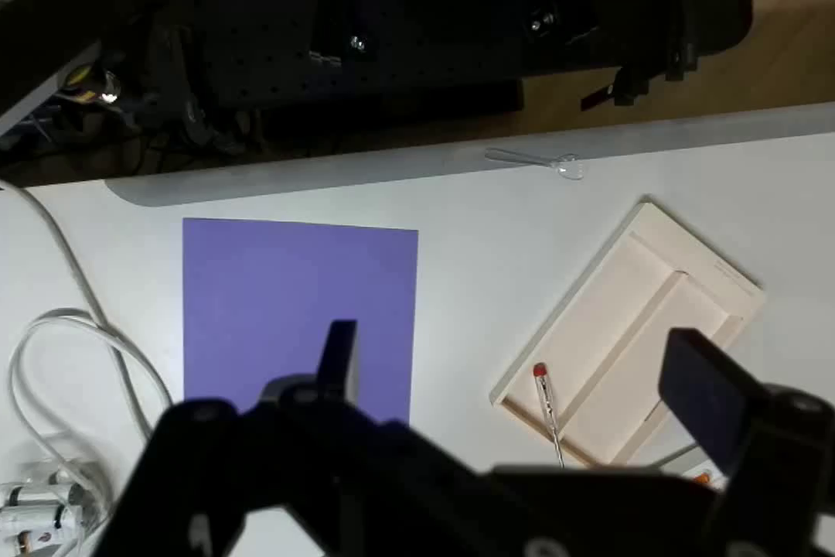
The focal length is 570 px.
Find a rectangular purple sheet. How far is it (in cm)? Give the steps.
Location: (282, 277)
Edge pixels: (183, 313), (413, 325)
Size in pixels = √((413 - 183)² + (325 - 313)²) = 230 px
Actual size ≈ 25.9 cm
Depth = focal length × actual size / size in pixels = 570 × 25.9 / 230 = 64.2 cm
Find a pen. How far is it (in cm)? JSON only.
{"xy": [540, 370], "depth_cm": 67.3}
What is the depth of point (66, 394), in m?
0.636
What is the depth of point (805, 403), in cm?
11.5
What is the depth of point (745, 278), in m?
0.680
